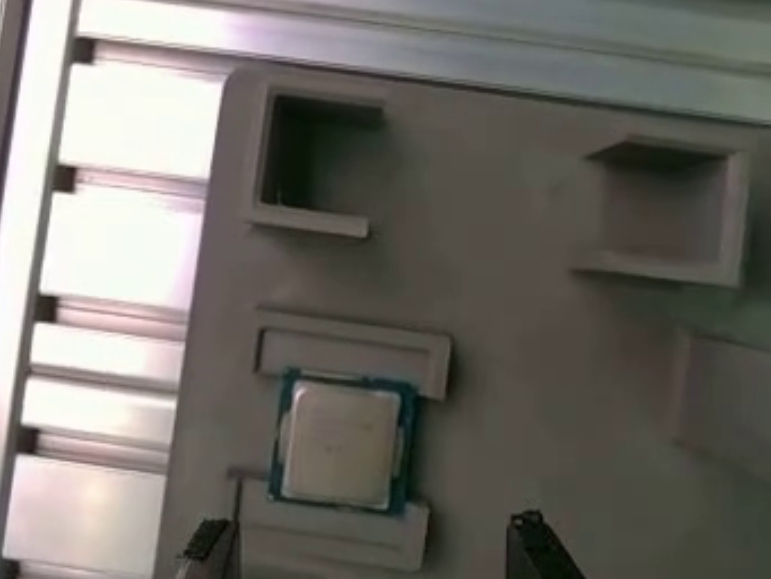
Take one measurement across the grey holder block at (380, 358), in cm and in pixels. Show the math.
Actual size ≈ 5.4 cm
Opposite edges: (257, 341), (447, 368)
Apparent size = √((447 - 257)² + (368 - 341)²) = 192 px
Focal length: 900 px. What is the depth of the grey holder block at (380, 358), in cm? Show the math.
Distance from the camera = focal length × actual size / apparent size = 900 × 5.4 / 192 = 25.3 cm
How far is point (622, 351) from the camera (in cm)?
26.0
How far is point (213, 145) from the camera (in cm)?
27.1
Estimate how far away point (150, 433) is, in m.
0.270
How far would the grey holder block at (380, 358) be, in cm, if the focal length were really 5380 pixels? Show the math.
Distance from the camera = focal length × actual size / apparent size = 5380 × 5.4 / 192 = 151.3 cm
